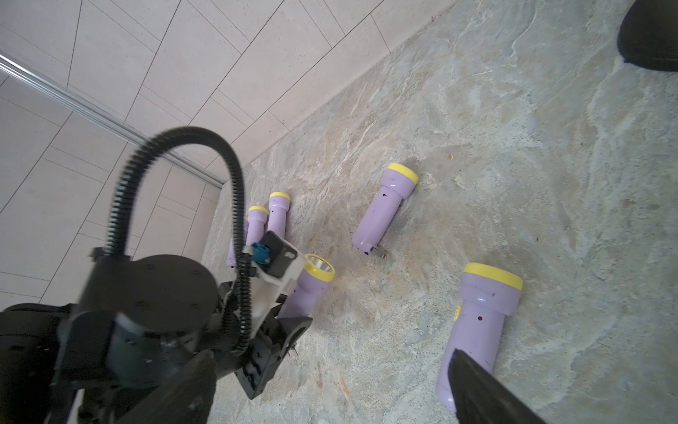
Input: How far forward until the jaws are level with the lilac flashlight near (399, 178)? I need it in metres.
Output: roughly 0.246 m
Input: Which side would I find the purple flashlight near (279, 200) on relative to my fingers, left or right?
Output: left
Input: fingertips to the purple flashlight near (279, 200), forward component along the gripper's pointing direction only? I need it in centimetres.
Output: roughly 42.0 cm
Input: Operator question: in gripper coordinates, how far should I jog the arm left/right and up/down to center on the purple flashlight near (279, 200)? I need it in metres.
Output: left by 0.112 m, down by 0.099 m
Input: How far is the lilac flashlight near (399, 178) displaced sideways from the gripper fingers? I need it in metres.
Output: right by 0.091 m
